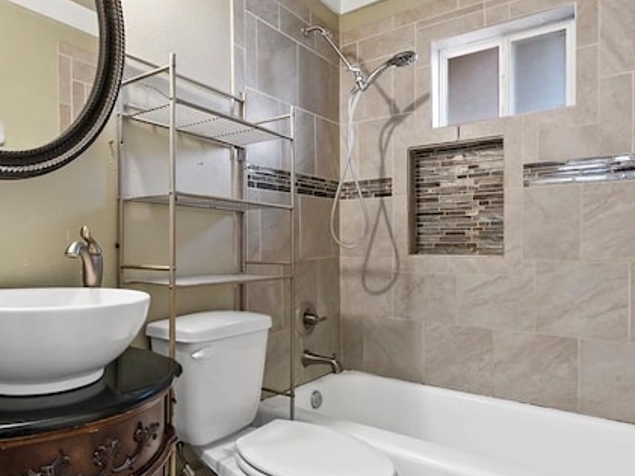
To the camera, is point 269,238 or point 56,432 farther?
point 269,238

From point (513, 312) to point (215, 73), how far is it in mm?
1628

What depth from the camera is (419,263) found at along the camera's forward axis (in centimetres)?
246

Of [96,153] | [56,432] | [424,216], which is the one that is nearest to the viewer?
[56,432]

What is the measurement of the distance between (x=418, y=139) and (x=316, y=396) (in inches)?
52.5

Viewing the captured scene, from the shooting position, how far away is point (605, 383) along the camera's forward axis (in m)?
2.07

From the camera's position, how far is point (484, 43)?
95.6 inches

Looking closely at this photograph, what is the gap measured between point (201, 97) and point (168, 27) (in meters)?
0.27

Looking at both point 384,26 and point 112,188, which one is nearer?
point 112,188

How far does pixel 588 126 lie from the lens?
2082 mm

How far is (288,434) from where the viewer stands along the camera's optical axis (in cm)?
159

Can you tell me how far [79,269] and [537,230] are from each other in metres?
1.83

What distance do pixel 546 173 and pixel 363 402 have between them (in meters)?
1.35

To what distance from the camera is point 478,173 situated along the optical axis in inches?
93.7

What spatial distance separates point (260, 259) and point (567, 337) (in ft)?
4.29

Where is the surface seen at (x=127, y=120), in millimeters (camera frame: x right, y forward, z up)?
(-625, 1535, 388)

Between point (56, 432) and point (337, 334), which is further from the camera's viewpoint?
point (337, 334)

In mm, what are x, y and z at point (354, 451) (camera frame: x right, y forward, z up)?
(105, 1486, -637)

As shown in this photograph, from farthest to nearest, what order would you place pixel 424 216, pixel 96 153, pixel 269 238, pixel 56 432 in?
pixel 424 216 > pixel 269 238 > pixel 96 153 > pixel 56 432

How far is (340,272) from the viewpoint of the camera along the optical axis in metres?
2.68

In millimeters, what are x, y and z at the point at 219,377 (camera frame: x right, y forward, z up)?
(-324, 1580, -457)

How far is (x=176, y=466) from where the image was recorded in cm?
157

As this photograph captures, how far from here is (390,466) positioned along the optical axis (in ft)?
4.61
